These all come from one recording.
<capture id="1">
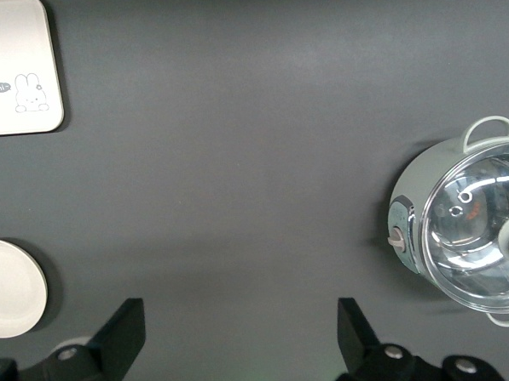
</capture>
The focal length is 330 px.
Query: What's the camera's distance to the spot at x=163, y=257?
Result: 615 mm
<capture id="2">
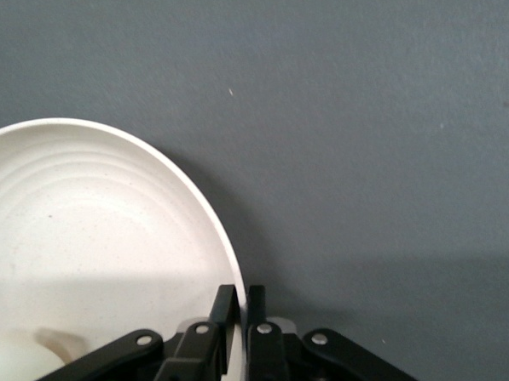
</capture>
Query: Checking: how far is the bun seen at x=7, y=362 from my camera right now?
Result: 184 mm
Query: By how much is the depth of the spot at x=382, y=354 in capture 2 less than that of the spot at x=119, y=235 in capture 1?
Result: 437 mm
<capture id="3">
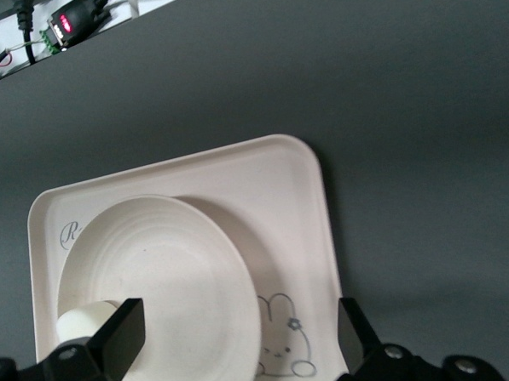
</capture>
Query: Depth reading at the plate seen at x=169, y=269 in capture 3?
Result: 295 mm
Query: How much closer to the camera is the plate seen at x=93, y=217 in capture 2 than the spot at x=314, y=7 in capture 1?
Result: 351 mm
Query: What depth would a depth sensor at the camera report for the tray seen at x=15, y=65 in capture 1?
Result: 559 mm
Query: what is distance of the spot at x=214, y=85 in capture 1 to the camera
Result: 555 mm
